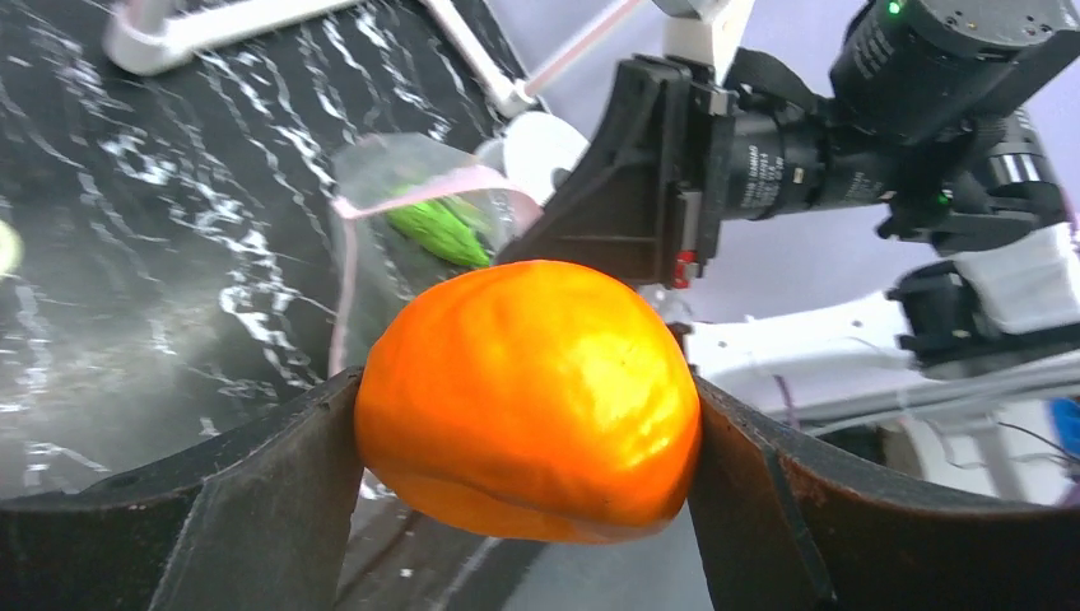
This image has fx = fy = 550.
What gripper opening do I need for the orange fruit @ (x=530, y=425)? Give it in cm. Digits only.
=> 7.1
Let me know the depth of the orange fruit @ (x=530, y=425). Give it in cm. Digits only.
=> 9.8
